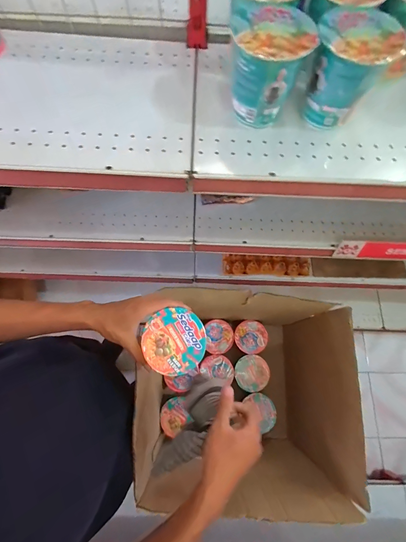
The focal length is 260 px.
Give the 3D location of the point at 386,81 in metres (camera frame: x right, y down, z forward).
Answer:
(0.307, -0.317, 0.447)

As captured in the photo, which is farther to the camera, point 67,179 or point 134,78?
point 134,78

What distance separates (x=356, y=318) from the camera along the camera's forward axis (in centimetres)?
120.3

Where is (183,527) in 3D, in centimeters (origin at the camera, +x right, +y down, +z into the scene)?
(-2.5, 32.1, 32.2)

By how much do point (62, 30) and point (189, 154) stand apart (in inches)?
14.67

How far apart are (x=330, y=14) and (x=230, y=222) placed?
37.7cm

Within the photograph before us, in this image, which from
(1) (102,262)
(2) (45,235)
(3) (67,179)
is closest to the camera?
(3) (67,179)

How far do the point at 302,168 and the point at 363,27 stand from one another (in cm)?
17.1

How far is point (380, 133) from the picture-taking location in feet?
1.377

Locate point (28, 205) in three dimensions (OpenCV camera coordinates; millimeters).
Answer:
(-420, -157, 638)

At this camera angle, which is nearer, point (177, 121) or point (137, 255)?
point (177, 121)

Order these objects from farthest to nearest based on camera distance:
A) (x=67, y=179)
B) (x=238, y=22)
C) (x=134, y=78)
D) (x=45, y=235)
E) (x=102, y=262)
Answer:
(x=102, y=262)
(x=45, y=235)
(x=134, y=78)
(x=67, y=179)
(x=238, y=22)

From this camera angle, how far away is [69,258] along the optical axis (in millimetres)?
864

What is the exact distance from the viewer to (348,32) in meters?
0.333

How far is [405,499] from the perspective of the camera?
1055 mm

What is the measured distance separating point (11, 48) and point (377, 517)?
184.2cm

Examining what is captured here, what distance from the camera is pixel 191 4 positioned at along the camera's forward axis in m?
0.436

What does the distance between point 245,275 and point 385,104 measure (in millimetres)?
552

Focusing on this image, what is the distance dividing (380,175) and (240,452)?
456 millimetres

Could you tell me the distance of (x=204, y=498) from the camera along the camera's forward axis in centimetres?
33.5

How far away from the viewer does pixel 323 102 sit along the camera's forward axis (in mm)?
383

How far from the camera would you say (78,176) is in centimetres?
39.3

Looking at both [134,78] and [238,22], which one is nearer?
[238,22]
